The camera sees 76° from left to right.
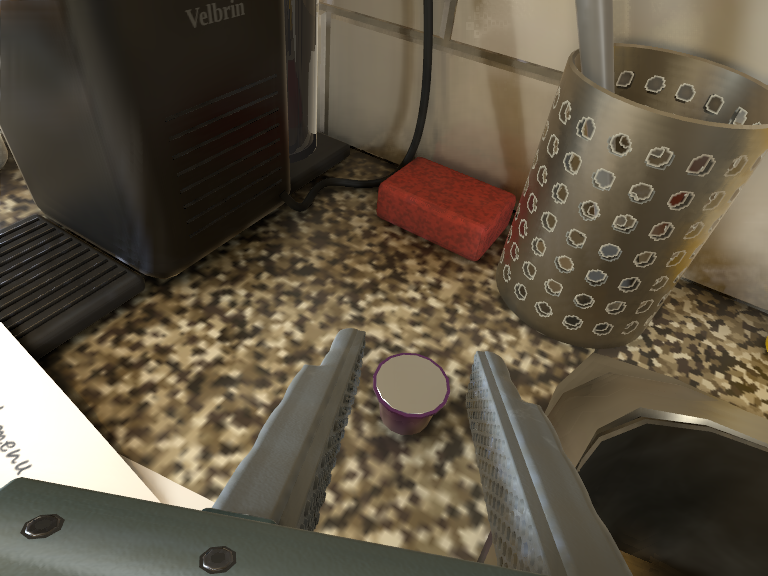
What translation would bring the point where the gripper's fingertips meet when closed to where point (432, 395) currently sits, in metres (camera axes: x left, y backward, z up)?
(-0.009, -0.018, -0.016)

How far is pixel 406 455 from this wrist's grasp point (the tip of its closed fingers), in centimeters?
5.2

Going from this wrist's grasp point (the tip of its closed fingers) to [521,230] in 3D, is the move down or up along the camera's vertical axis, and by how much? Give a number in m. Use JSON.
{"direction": "up", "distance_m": 0.067}

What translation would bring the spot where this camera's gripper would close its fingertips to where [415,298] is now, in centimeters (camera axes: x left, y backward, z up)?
(-0.6, -10.2, 2.6)

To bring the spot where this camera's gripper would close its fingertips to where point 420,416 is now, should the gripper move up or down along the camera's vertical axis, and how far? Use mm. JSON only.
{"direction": "down", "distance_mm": 23}

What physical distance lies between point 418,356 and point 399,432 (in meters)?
0.037

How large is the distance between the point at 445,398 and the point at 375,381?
0.107ft

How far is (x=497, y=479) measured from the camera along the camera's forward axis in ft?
0.429

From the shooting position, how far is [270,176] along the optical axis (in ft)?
1.061

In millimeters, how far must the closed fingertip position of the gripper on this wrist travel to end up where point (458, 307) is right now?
108

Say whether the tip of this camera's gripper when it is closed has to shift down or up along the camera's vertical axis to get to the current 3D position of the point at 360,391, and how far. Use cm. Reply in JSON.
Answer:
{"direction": "down", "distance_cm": 2.0}

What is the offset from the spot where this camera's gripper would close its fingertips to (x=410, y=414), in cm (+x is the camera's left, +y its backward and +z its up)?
(0.2, -1.0, -2.2)

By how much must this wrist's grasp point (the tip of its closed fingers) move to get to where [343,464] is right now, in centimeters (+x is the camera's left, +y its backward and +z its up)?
(3.2, -1.9, -4.7)

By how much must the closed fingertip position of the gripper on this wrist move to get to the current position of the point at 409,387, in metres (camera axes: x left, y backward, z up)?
(0.002, -0.019, -0.012)

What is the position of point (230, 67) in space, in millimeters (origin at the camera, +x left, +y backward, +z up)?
(80, -256, 114)

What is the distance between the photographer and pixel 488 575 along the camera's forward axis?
70 mm

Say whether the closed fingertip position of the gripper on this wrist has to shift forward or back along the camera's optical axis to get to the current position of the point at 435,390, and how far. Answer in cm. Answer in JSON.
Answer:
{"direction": "forward", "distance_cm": 2.0}

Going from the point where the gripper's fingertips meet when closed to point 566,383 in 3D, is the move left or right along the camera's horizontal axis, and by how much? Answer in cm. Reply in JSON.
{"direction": "right", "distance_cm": 8.7}

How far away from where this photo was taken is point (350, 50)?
14.97 inches

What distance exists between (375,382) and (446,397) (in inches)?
1.29
